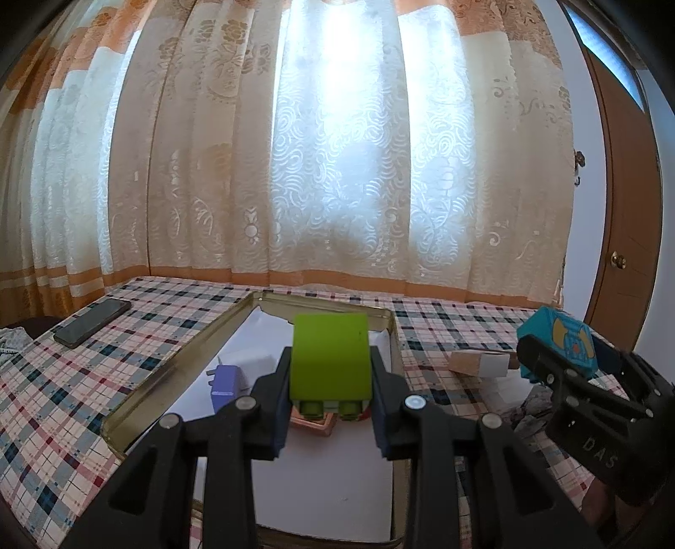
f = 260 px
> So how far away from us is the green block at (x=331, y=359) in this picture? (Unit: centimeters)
9.6 cm.
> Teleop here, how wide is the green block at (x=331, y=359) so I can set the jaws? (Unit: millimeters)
31 mm.
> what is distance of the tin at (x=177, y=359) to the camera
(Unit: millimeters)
196 mm.
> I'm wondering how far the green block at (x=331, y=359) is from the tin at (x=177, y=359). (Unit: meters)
0.173 m.
